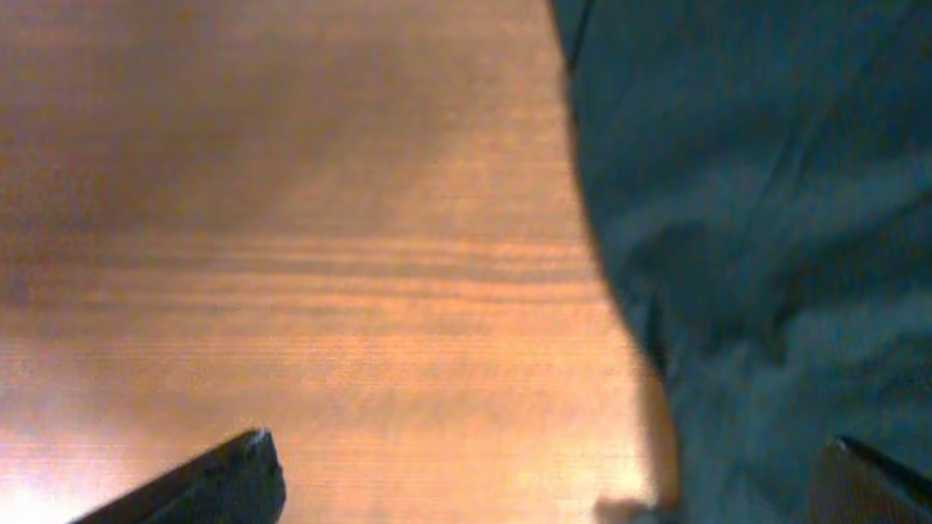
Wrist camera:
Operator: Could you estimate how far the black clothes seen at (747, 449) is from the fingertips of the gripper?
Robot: 19.2 cm
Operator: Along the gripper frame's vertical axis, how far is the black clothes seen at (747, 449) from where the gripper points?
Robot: down 11.5 cm
